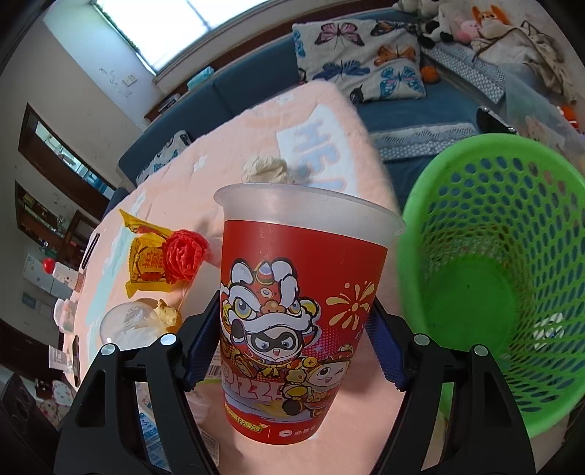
measured depth of the surface at (197, 281): 193 millimeters
the surface at (400, 338) camera range: 75 millimeters
distance camera to the surface at (379, 242): 81 millimeters
depth reading for the surface at (417, 66): 666 millimeters
